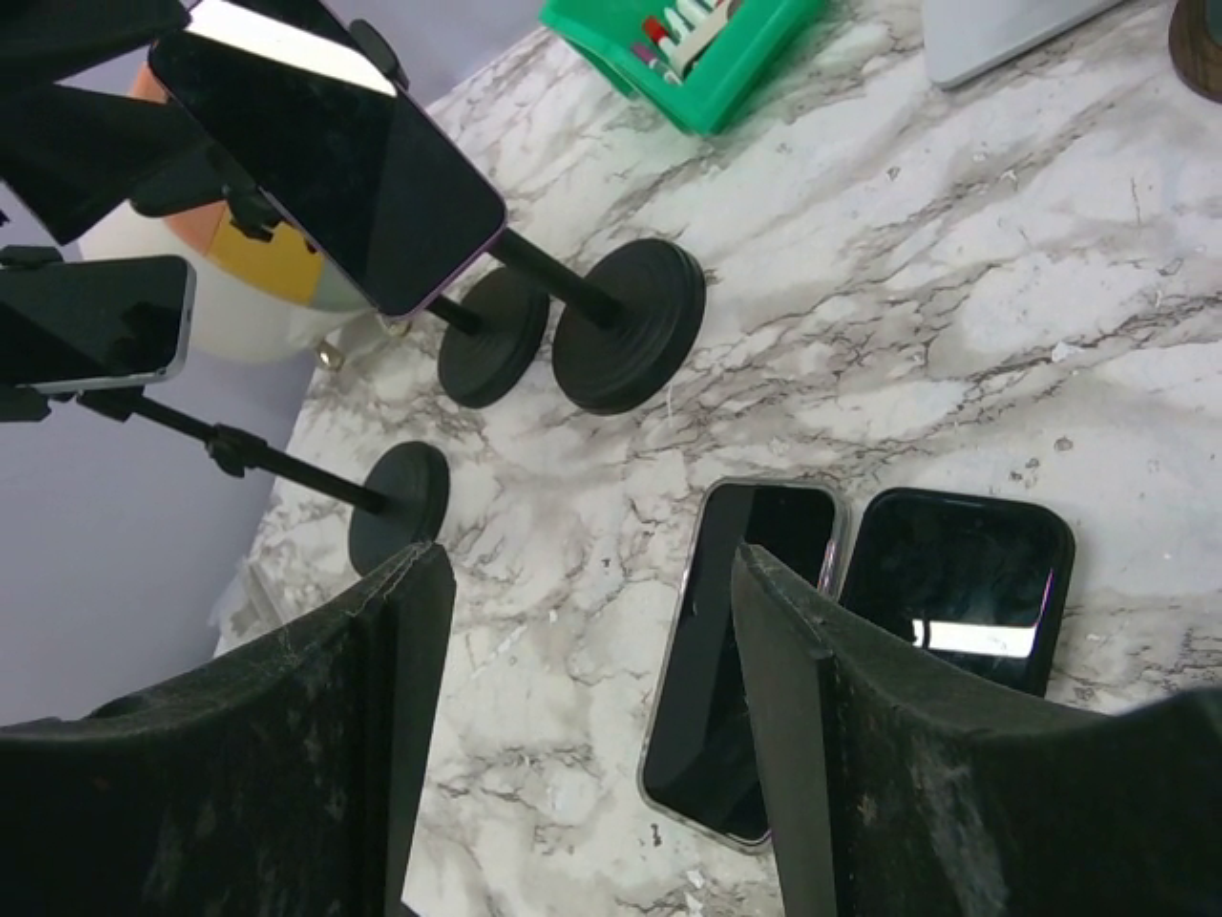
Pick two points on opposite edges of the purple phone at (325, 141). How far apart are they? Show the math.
Real span: about 6.8 cm
Opposite edges: (268, 196), (389, 82)
Apparent span = sqrt((389 - 268)^2 + (196 - 82)^2) = 166 px
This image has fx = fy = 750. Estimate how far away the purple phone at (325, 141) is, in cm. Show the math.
Depth = focal length * real span / apparent span = 750 * 6.8 / 166 = 30.7 cm
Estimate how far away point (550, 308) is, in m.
0.53
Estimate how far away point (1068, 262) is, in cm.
28.9
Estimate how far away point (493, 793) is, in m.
0.41
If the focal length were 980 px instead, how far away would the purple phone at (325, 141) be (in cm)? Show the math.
Depth = focal length * real span / apparent span = 980 * 6.8 / 166 = 40.1 cm
